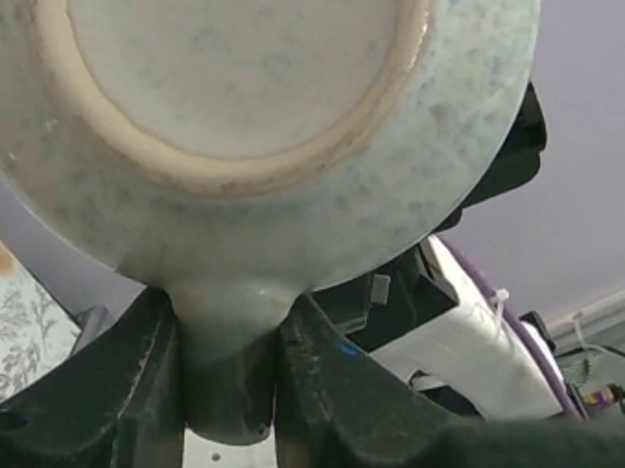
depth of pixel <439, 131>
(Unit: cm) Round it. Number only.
10
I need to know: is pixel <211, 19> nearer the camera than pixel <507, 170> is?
yes
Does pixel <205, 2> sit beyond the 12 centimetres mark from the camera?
no
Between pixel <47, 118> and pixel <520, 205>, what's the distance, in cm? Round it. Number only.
72
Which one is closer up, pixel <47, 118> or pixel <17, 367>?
pixel <47, 118>
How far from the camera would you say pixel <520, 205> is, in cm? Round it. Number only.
77
